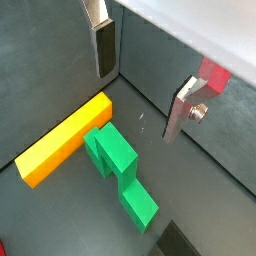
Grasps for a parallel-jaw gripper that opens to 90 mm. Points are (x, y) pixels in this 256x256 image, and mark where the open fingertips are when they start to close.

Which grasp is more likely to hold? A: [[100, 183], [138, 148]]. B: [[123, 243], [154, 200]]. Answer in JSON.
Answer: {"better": "A", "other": "off_balance"}

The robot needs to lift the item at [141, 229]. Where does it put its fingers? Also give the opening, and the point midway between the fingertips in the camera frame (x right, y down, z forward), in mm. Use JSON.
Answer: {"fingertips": [[92, 168], [132, 144]], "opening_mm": 69, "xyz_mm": [-19, 32, 248]}

